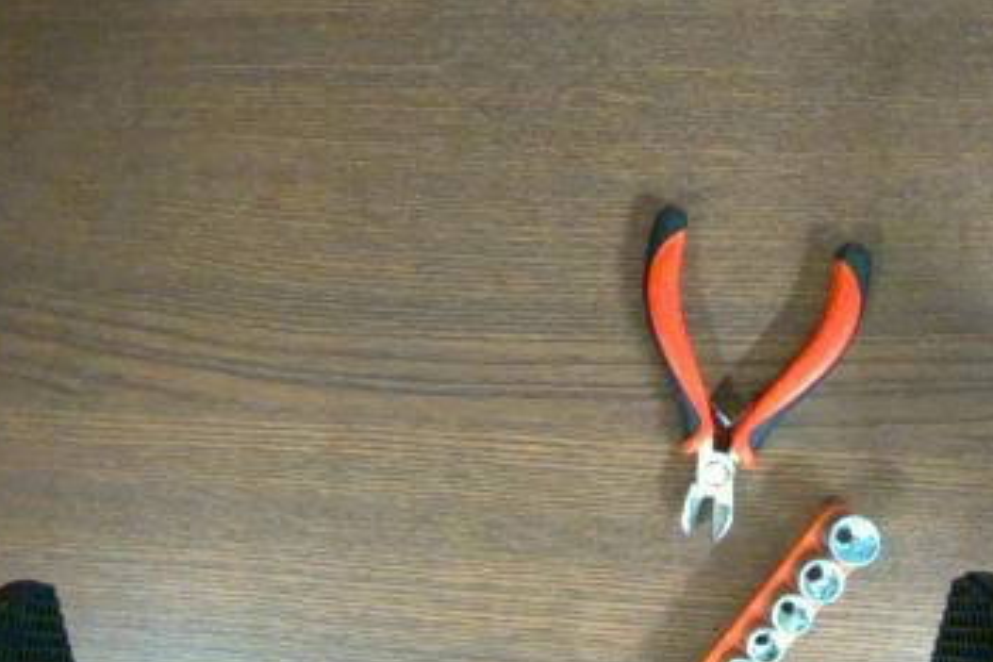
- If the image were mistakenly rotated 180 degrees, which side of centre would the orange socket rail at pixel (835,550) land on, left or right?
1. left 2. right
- 1
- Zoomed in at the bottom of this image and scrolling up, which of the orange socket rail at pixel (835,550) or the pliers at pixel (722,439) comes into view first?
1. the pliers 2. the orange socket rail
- 2
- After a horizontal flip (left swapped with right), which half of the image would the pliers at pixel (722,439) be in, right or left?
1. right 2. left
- 2
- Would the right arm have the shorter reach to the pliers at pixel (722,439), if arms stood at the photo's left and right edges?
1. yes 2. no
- 1
